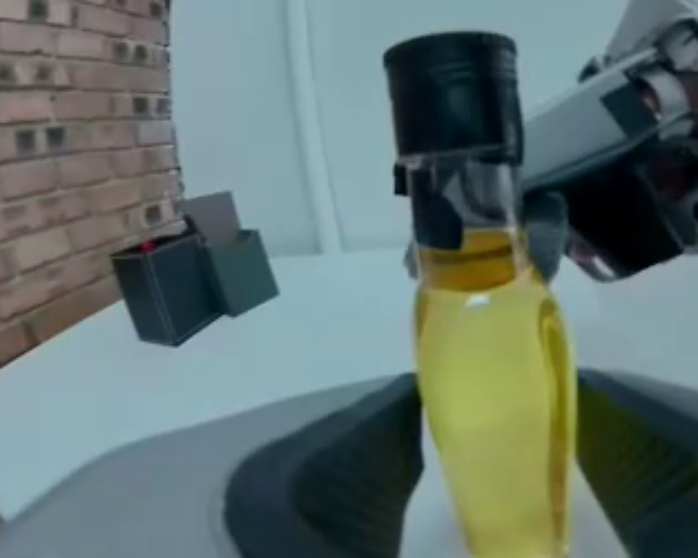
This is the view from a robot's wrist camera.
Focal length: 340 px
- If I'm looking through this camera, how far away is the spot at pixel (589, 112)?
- Around 8.9 cm.
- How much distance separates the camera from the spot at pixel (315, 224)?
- Roughly 68.3 cm from the viewpoint.
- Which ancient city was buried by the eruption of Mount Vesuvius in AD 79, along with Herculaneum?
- Pompeii was buried along with Herculaneum when Vesuvius erupted in AD 79.
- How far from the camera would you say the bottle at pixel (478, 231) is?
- Its depth is about 6.8 cm.
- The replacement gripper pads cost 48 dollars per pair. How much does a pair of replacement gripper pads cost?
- A pair of replacement gripper pads costs 48 dollars.
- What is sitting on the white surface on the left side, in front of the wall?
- It is a small dark box that looks open, with its lid or flap raised.
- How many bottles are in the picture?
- Just one.
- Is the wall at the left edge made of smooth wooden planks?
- No, the wall at the left edge is brick.
